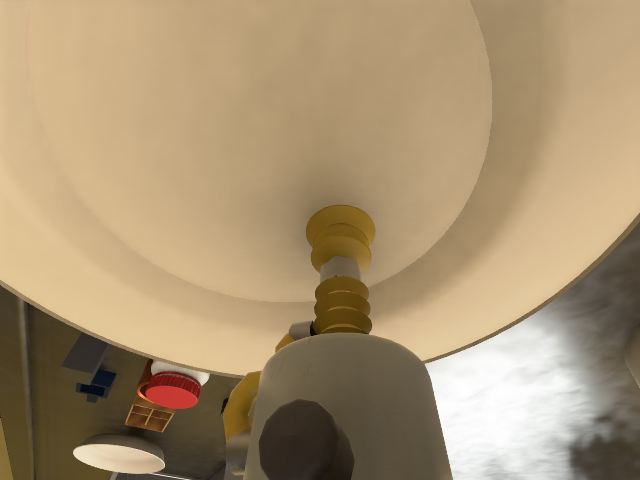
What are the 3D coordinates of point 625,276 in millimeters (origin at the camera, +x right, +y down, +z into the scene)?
(443, 53, 504)

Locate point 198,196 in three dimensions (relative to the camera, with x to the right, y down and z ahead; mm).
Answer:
(-41, -15, 117)

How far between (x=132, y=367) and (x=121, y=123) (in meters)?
0.76

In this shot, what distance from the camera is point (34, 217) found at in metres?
0.11

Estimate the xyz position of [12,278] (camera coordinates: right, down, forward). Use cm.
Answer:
(-11.3, 1.4, 12.8)

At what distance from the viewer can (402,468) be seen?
54 millimetres

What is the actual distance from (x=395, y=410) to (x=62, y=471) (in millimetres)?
1673

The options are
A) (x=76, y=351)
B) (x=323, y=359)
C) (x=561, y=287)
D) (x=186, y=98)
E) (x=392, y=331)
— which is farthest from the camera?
(x=76, y=351)

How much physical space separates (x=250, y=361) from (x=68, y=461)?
1431mm

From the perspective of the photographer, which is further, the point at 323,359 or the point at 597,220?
the point at 597,220

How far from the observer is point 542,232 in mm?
108

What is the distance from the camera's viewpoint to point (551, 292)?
0.12m

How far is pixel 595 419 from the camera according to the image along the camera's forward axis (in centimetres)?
82.3

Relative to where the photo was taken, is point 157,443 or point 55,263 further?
point 157,443

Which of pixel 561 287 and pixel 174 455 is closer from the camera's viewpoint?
pixel 561 287

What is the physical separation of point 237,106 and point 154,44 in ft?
0.08

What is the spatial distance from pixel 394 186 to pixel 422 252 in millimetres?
31

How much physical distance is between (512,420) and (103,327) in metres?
0.97

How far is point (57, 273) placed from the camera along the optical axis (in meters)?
0.13

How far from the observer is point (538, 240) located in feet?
0.36

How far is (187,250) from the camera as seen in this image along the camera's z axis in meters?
0.13

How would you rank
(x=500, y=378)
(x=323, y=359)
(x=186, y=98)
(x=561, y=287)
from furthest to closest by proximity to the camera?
1. (x=500, y=378)
2. (x=561, y=287)
3. (x=186, y=98)
4. (x=323, y=359)

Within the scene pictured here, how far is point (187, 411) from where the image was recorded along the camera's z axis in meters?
0.86
